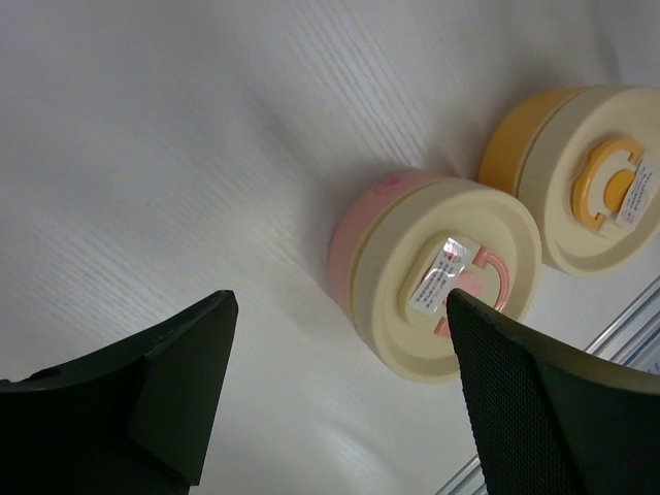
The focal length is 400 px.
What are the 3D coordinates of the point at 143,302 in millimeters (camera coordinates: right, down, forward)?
(-107, 30, 224)

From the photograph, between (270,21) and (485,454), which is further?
(270,21)

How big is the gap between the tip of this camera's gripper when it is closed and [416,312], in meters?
0.078

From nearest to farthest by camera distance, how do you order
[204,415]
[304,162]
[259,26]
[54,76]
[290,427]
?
[204,415] < [54,76] < [259,26] < [304,162] < [290,427]

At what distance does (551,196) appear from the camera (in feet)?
0.722

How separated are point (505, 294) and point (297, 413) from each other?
166 millimetres

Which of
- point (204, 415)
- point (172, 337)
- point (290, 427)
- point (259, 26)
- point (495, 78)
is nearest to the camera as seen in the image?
point (172, 337)

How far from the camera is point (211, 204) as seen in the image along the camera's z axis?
219 millimetres

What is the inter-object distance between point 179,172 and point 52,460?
16.8 cm

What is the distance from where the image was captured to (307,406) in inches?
11.47

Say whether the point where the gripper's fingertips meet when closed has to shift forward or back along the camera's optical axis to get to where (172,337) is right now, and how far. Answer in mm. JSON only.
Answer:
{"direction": "back", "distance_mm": 52}

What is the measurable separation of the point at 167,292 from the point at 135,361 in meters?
0.154

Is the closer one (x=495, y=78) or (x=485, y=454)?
(x=485, y=454)

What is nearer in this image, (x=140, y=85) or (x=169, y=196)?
(x=140, y=85)

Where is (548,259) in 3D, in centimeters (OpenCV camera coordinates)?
(13.0, 0.7, 24.4)

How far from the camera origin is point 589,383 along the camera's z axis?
65mm

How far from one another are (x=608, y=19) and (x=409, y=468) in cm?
38.4

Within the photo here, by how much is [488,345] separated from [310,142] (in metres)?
0.157

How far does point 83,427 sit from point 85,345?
0.186 metres

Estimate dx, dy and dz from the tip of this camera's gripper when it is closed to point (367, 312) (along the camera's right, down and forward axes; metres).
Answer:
(0.015, 0.014, 0.055)

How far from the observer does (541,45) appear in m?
0.260

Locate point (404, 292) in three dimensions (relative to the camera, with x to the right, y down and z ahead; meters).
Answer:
(0.036, 0.023, 0.208)

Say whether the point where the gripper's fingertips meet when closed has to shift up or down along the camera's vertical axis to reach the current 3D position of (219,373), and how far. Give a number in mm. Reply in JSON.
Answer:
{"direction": "down", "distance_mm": 22}

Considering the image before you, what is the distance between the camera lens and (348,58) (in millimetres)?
219

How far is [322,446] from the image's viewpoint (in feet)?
1.017

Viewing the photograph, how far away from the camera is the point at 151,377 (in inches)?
3.37

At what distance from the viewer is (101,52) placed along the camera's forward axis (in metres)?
0.179
